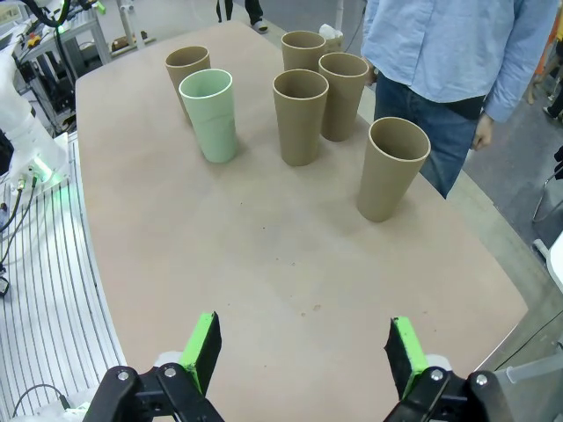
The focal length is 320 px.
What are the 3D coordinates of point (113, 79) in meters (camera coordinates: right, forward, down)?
(-0.509, 0.796, -0.429)

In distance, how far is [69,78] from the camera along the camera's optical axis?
6.199ft

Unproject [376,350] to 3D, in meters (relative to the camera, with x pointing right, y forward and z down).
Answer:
(0.135, 0.404, 0.183)

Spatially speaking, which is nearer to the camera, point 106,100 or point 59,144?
point 106,100

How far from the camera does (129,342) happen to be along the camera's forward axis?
41.3 cm

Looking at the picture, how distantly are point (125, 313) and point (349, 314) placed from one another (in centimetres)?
34.3

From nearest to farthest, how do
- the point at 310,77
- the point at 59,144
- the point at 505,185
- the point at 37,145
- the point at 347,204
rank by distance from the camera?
the point at 310,77 < the point at 347,204 < the point at 37,145 < the point at 59,144 < the point at 505,185

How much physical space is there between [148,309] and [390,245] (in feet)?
1.301

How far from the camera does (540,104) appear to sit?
229.9 cm

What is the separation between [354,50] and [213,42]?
7.441 feet

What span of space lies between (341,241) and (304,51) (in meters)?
0.356

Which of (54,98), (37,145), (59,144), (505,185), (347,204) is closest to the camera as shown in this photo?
(347,204)

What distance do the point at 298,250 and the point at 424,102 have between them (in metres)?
0.563

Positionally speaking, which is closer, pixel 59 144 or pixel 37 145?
pixel 37 145

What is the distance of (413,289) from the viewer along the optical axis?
1.477 feet

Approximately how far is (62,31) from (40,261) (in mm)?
1998

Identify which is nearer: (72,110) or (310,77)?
(310,77)

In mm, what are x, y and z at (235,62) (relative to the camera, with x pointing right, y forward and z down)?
(-128, 796, -440)

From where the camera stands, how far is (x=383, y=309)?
0.436 meters

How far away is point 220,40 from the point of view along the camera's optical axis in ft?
2.907

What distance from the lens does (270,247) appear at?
0.495 metres

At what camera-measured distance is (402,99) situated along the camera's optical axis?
2.695ft

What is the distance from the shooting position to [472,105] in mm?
659
